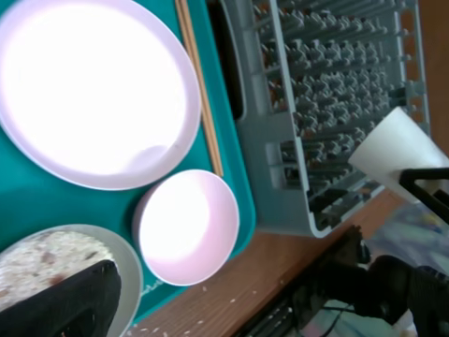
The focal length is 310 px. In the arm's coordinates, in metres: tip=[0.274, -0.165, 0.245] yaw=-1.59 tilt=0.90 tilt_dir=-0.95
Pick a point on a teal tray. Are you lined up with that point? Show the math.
Teal tray: at (33, 202)
Going straight down, the gripper lands at: (66, 210)
Offset right in the image: about -0.024 m
Offset up in the image: about 0.009 m
Image right, in the arm's axes = (cos(yaw), sin(yaw)) = (cos(-1.59), sin(-1.59)) = (-0.019, -1.000)
Image up, in the arm's axes = (-sin(yaw), cos(yaw)) = (1.000, -0.019)
Move = offset right * image right + offset up * image up = -0.024 * (-0.019, -1.000) + 0.009 * (1.000, -0.019) = (0.009, 0.024) m
Target = tip + move = (0.274, -0.165) + (0.009, 0.024) = (0.283, -0.141) m
Distance to move = sqrt(0.009^2 + 0.024^2) = 0.026 m
Lined up (within 0.02 m)? 0.026 >= 0.02, so no
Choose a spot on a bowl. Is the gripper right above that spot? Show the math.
Bowl: at (186, 218)
Going straight down, the gripper lands at: (66, 210)
Offset right in the image: about 0.120 m
Offset up in the image: about -0.017 m
Image right, in the arm's axes = (cos(yaw), sin(yaw)) = (cos(-1.59), sin(-1.59)) = (-0.019, -1.000)
Image up, in the arm's axes = (-sin(yaw), cos(yaw)) = (1.000, -0.019)
Move = offset right * image right + offset up * image up = 0.120 * (-0.019, -1.000) + (-0.017) * (1.000, -0.019) = (-0.019, -0.120) m
Target = tip + move = (0.274, -0.165) + (-0.019, -0.120) = (0.255, -0.285) m
Distance to move = sqrt((-0.019)^2 + (-0.120)^2) = 0.121 m
Lined up (within 0.02 m)? 0.121 >= 0.02, so no
